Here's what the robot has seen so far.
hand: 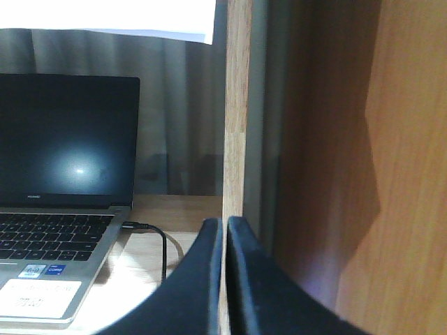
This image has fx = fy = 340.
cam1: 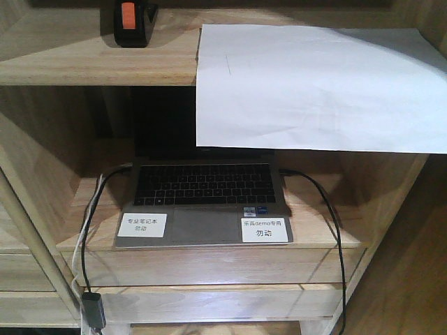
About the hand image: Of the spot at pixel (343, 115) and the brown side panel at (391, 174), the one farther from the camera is the spot at pixel (343, 115).
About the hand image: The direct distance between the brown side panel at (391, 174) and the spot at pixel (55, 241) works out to 40.4 cm.
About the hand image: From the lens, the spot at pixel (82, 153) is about 54.4 cm away.
